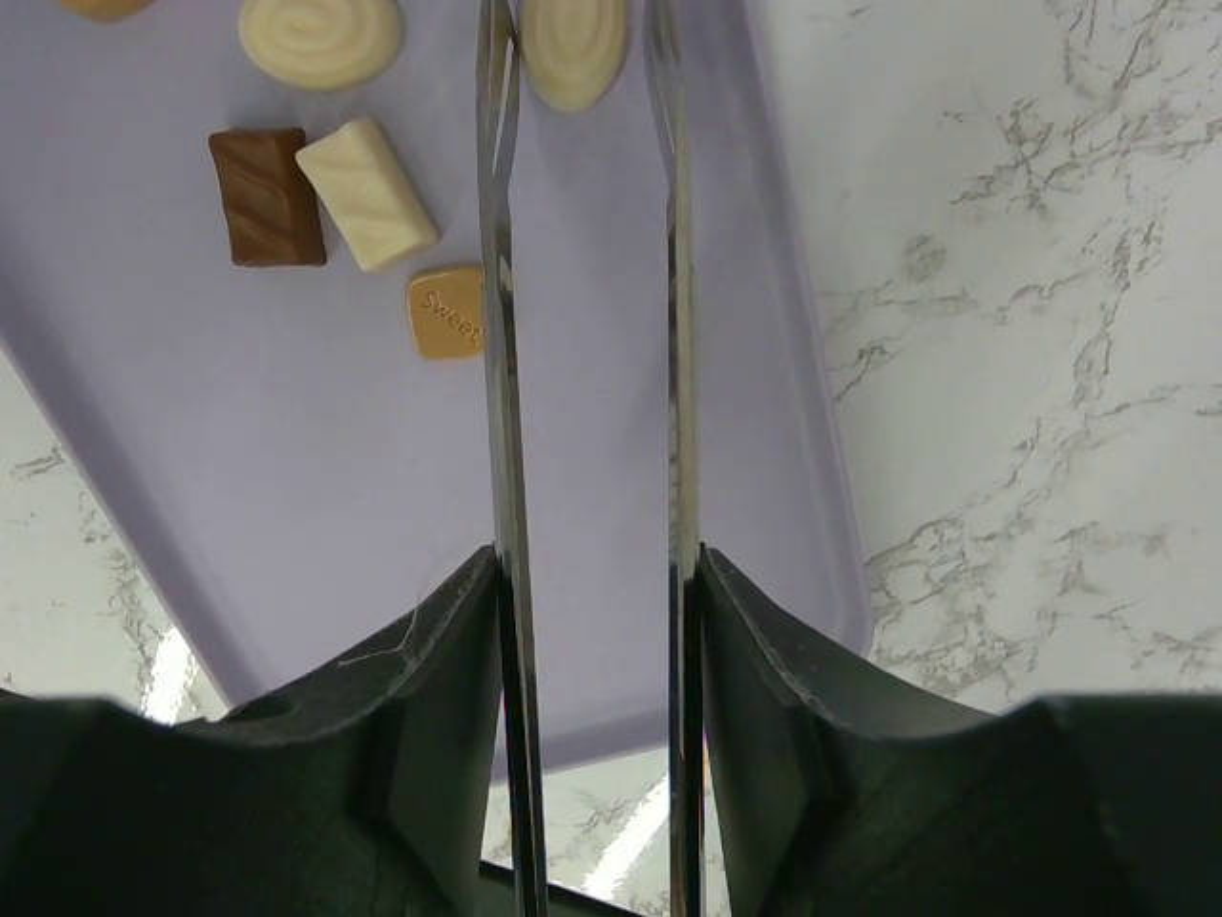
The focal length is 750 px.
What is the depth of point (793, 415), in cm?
23.0
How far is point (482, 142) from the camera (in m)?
0.20
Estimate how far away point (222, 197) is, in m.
0.19
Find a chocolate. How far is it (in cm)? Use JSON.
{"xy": [369, 193], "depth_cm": 19.0}
